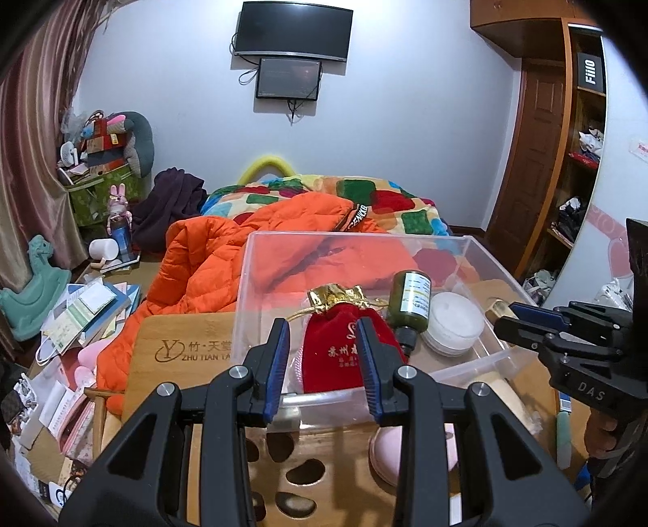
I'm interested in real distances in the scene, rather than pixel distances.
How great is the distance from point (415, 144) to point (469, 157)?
1.983 ft

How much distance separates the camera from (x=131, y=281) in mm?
640

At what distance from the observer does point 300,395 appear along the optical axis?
106 mm

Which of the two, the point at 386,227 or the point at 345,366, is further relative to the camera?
the point at 386,227

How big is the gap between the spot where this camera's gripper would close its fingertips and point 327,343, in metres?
0.039

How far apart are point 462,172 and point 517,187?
57.6 cm

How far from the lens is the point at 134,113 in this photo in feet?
3.484

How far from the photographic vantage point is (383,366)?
0.080 meters

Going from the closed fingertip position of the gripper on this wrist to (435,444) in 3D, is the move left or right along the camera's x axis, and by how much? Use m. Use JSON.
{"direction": "right", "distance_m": 0.027}

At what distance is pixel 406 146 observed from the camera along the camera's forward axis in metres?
1.696

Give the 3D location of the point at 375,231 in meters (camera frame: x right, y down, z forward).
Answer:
(0.094, -0.056, 0.446)

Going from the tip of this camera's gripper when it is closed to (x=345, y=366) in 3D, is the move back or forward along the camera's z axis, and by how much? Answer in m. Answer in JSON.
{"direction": "forward", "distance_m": 0.022}

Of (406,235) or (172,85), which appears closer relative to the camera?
(406,235)

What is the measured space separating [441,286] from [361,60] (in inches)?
67.57

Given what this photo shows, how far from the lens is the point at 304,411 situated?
0.123 meters

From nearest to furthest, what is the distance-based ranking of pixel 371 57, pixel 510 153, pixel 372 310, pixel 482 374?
pixel 482 374 < pixel 372 310 < pixel 371 57 < pixel 510 153

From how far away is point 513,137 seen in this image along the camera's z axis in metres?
1.623

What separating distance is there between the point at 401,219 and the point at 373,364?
2.483 feet

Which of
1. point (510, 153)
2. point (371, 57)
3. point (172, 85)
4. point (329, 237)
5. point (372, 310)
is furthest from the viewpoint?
point (510, 153)

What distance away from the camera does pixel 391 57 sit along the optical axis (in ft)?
4.183

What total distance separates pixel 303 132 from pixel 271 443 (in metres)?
1.713

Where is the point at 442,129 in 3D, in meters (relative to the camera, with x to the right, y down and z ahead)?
(0.954, -1.066, 1.639)

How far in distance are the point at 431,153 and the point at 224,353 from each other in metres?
2.062

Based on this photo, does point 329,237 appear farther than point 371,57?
No

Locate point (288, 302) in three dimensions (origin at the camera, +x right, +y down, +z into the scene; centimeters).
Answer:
(-3.6, 4.2, 25.4)

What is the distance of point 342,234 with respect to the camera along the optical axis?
0.767 feet

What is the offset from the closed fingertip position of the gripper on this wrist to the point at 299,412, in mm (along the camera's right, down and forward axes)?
(-14, 51, -8)
